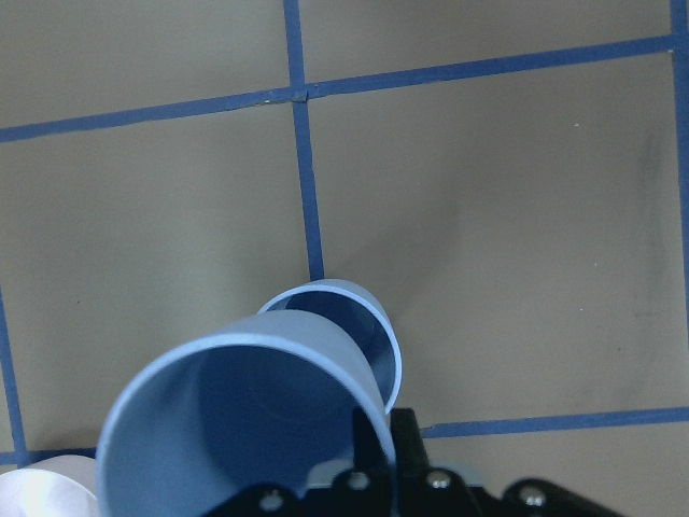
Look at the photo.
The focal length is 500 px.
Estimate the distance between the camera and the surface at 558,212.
Close to 32 centimetres.
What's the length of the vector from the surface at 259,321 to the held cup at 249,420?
It comes to 6 centimetres.
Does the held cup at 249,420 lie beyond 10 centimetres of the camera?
yes
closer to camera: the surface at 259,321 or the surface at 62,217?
It's the surface at 259,321.
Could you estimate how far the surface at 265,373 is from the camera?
Estimated at 24 centimetres.
